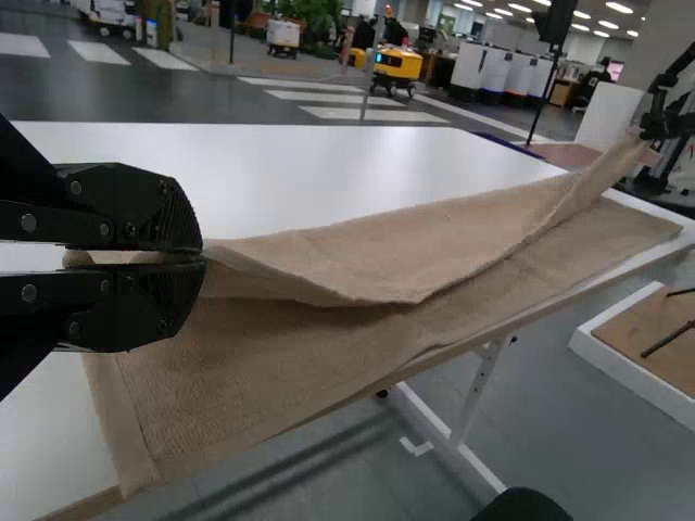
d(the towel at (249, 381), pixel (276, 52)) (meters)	9.49
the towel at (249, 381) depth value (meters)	0.24
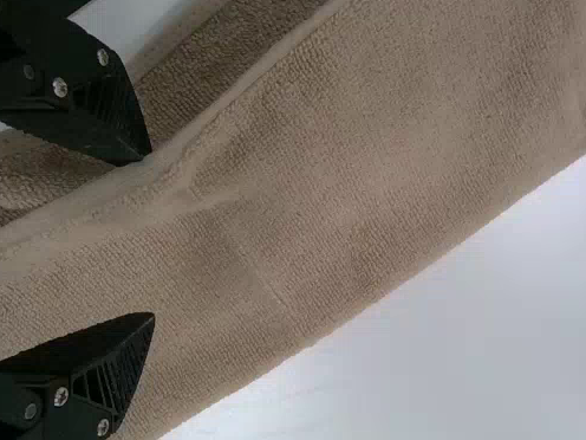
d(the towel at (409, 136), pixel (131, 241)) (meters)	0.14
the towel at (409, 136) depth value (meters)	0.23
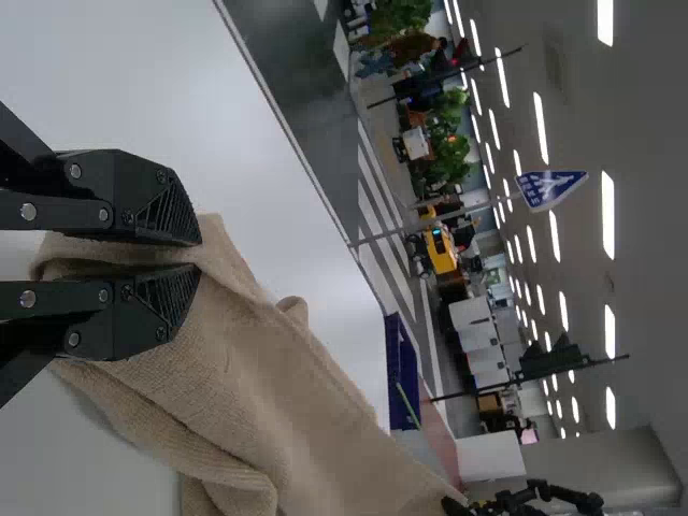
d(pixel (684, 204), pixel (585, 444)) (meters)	4.06
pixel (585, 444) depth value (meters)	5.88
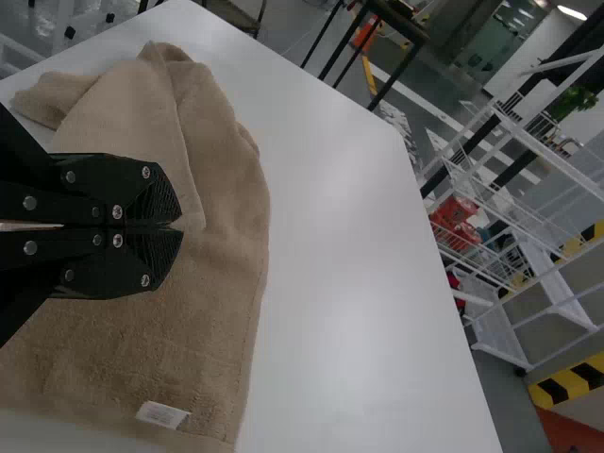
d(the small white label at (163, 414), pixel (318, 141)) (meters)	0.51
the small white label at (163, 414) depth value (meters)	0.23
